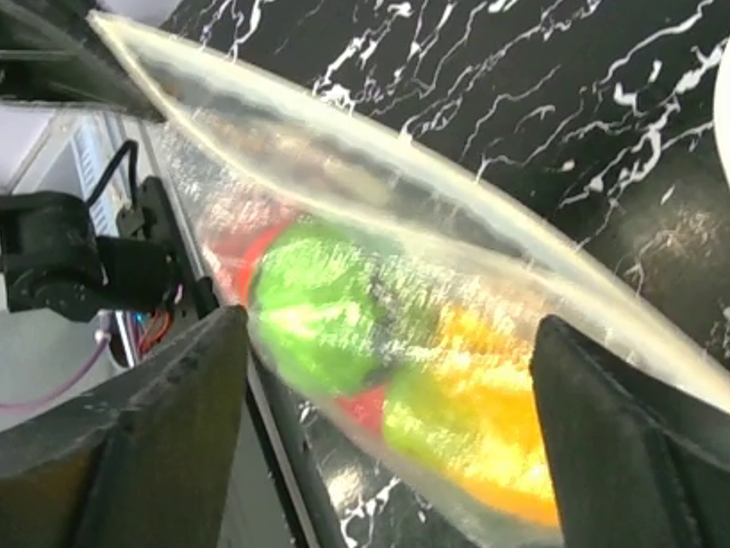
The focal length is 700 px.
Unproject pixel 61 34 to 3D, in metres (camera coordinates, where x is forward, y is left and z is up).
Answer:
(0.231, 0.101, 0.080)

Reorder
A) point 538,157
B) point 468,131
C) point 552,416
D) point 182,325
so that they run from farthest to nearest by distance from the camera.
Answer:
point 182,325 > point 468,131 > point 538,157 > point 552,416

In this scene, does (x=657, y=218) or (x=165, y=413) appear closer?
(x=165, y=413)

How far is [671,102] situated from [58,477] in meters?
0.363

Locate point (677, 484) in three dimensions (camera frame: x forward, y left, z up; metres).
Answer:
(0.073, -0.033, -0.022)

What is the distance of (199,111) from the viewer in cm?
22.8

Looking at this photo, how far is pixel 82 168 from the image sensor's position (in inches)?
29.88

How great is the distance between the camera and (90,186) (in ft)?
2.428

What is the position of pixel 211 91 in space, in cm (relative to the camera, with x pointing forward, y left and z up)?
(22.9, 5.1, 6.0)

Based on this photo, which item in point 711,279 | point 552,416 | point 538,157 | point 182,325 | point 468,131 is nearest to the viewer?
point 552,416

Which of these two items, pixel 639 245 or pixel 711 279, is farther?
pixel 639 245

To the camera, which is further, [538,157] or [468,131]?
[468,131]

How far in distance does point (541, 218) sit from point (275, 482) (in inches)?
10.67

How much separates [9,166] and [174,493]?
87.0 cm

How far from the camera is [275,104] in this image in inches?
8.94

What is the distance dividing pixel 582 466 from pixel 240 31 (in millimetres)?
576

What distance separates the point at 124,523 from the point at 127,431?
11mm

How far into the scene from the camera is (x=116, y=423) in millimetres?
88

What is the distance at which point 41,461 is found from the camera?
0.074 metres

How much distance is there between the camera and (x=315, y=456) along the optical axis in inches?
19.50

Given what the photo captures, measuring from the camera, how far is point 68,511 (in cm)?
7.1

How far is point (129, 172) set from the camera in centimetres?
68.5

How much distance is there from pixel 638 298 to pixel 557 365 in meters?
0.257
